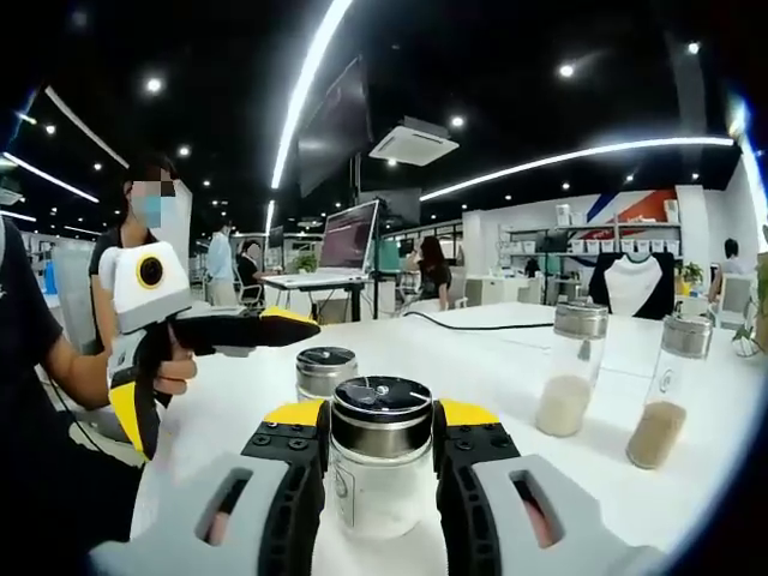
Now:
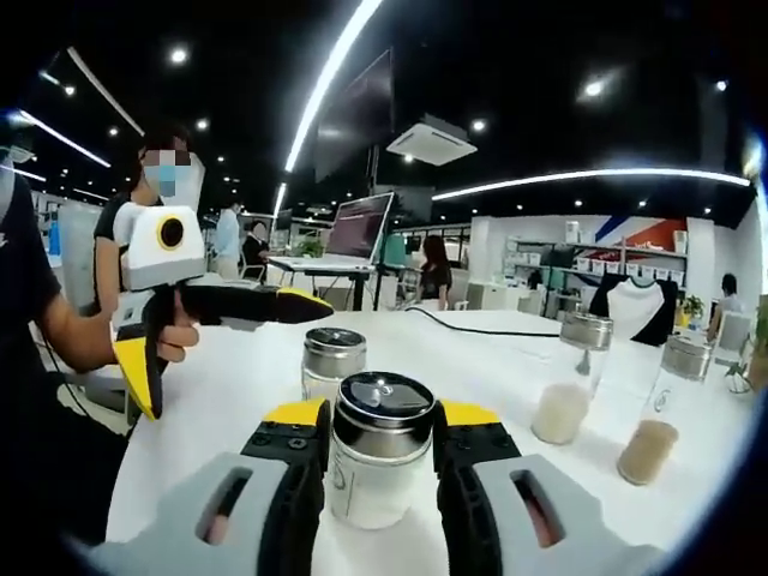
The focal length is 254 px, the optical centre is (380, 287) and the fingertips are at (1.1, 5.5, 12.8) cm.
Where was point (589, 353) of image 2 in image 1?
[587, 341]
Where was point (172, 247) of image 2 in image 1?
[154, 286]
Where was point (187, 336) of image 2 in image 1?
[185, 368]
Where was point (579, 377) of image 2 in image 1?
[580, 365]
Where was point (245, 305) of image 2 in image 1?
[234, 332]
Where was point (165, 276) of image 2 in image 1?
[153, 314]
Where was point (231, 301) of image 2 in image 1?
[220, 330]
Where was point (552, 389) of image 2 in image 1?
[553, 382]
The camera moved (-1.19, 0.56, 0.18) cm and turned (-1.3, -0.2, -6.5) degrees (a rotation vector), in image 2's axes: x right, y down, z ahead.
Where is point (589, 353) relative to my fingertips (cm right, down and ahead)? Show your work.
Match in image 1: (587, 341)
Lens distortion: too large to triangulate
Depth by eye: about 15.2 cm
Right of the camera: about 17.2 cm
Down from the camera: about 5.4 cm
Offset = (right, down, depth) - fingertips = (17.2, 5.4, 15.2) - (1.1, 5.5, 12.8) = (16.1, -0.1, 2.4) cm
Would closing now pinch that exact spot? no
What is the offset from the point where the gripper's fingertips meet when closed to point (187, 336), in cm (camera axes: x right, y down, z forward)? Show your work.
Match in image 1: (185, 368)
Lens distortion: too large to triangulate
Depth by eye: about 16.7 cm
Right of the camera: about -16.4 cm
Down from the camera: about 4.2 cm
Offset = (right, down, depth) - fingertips = (-16.4, 4.2, 16.7) - (1.1, 5.5, 12.8) = (-17.5, -1.3, 3.9) cm
Would closing now pinch that exact spot? no
